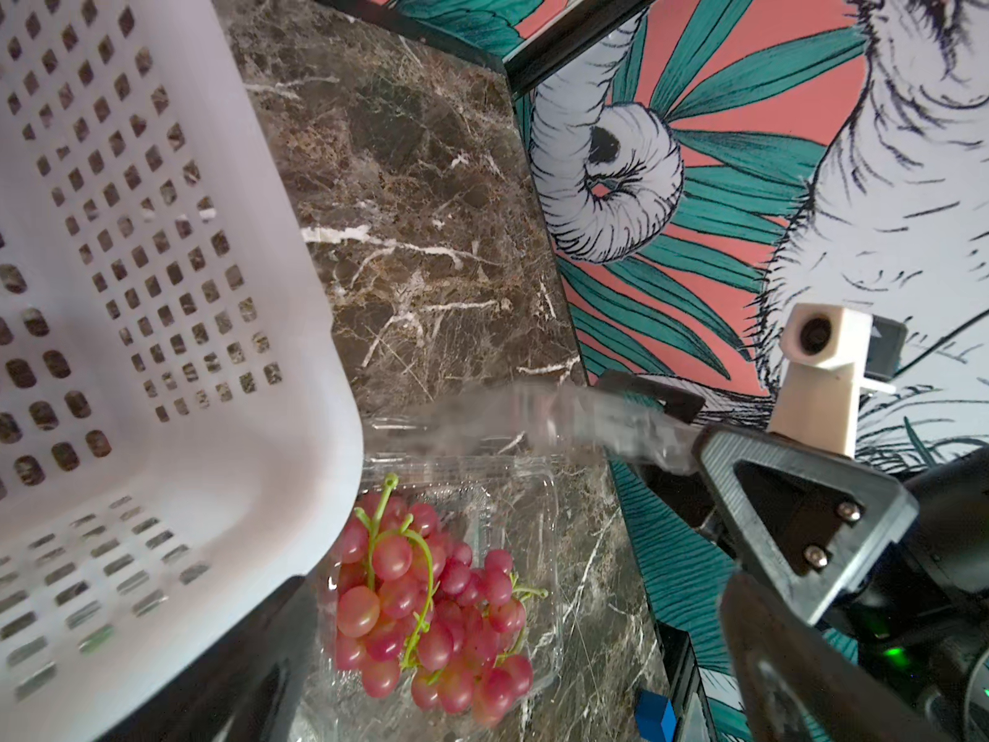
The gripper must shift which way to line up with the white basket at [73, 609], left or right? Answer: left
